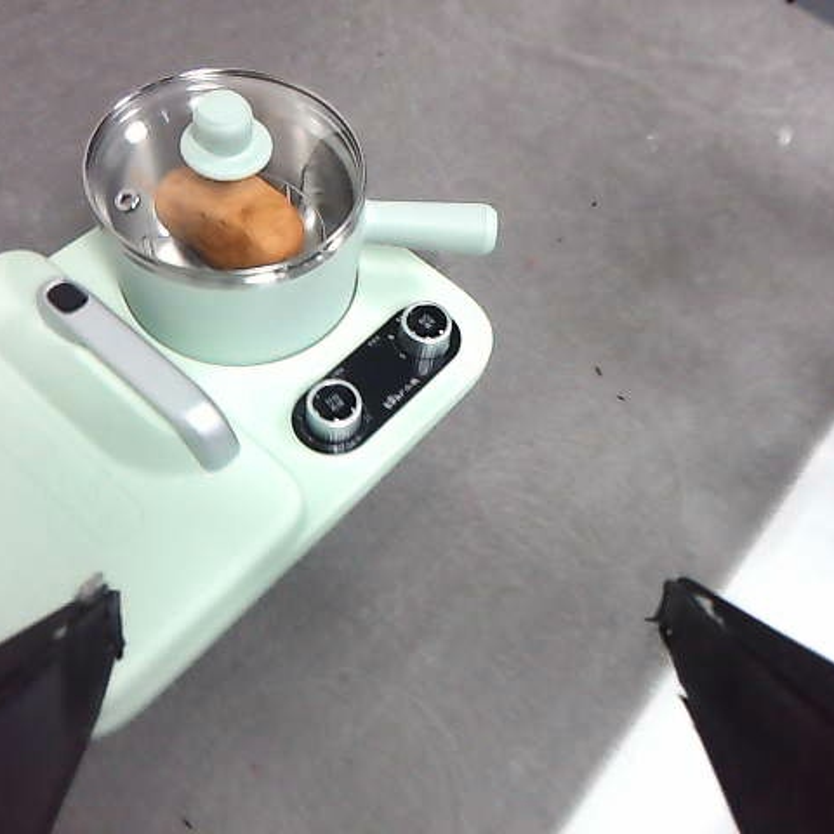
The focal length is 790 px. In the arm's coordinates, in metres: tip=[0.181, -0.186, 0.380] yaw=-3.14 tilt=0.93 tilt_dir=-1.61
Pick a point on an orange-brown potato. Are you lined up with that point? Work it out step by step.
Orange-brown potato: pixel (230, 218)
Where the gripper would land if lowered vertically: below the picture
Offset right in the picture ≈ -0.082 m
Offset up in the picture ≈ 0.292 m
Picture right, in the arm's axes = (cos(yaw), sin(yaw)) = (cos(-3.14), sin(-3.14)) = (-1.000, -0.002)
Picture up, in the arm's axes = (-sin(yaw), cos(yaw)) = (0.002, -1.000)
Move = offset right × picture right + offset up × picture up = -0.082 × (-1.000, -0.002) + 0.292 × (0.002, -1.000) = (0.083, -0.292) m
Goal = tip + move = (0.181, -0.186) + (0.083, -0.292) = (0.264, -0.478) m
Distance to move = √(0.083² + (-0.292)²) = 0.304 m
Lined up (within 0.02 m)? 0.304 ≥ 0.02, so no
